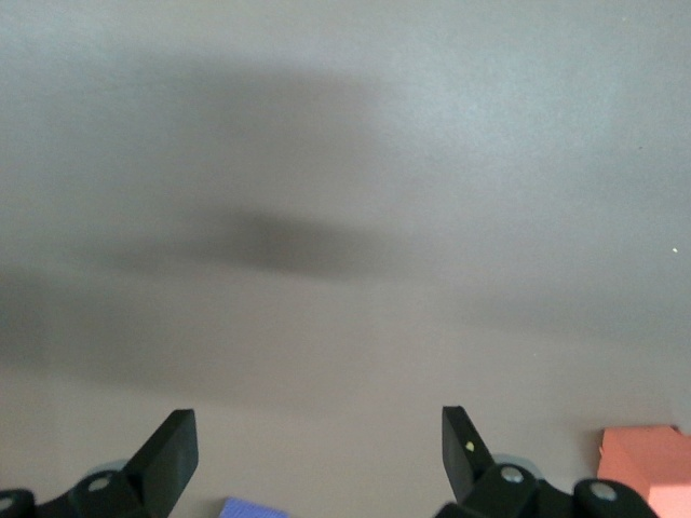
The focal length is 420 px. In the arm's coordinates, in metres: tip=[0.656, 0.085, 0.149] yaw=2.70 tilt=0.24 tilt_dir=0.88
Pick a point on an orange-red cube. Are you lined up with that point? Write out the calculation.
Orange-red cube: at (646, 458)
Going straight down, the gripper lands at: (343, 272)
Offset right in the image: about 0.230 m
Offset up in the image: about -0.139 m
Image right, in the arm's axes = (cos(yaw), sin(yaw)) = (cos(2.70), sin(2.70)) = (-0.904, 0.427)
Image up, in the arm's axes = (-sin(yaw), cos(yaw)) = (-0.427, -0.904)
Move = offset right * image right + offset up * image up = 0.230 * (-0.904, 0.427) + (-0.139) * (-0.427, -0.904) = (-0.149, 0.224) m
New position = tip + move = (0.656, 0.085) + (-0.149, 0.224) = (0.507, 0.309) m
Length of the move = sqrt((-0.149)^2 + 0.224^2) = 0.269 m
Lined up (within 0.02 m)? 0.269 >= 0.02, so no
